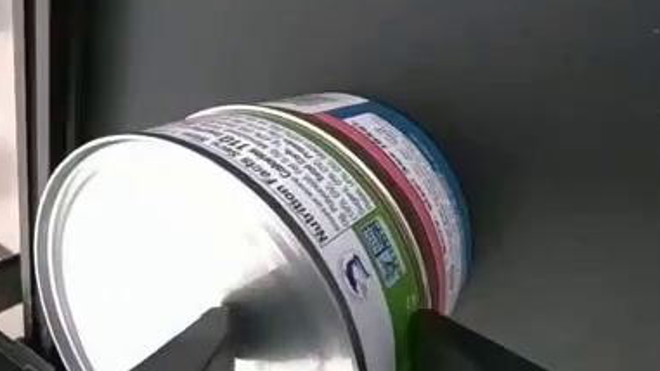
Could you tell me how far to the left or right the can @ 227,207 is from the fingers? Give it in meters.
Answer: Left by 0.017 meters
